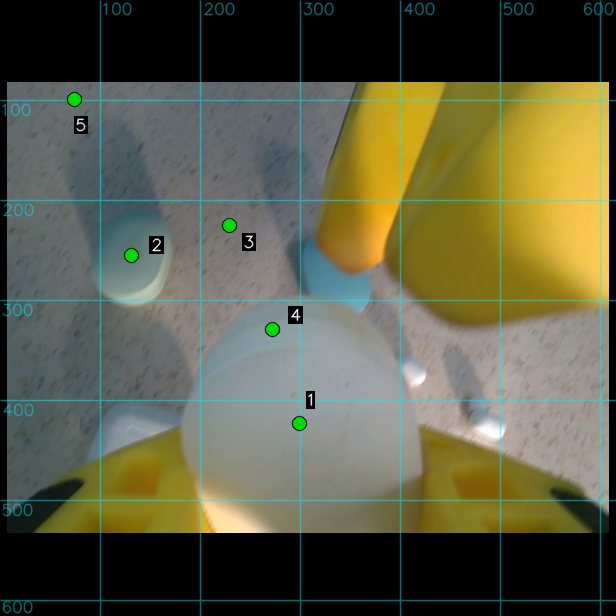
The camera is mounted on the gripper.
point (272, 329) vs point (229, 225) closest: point (272, 329)
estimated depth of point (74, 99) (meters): 0.290
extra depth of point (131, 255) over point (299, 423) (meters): 0.165
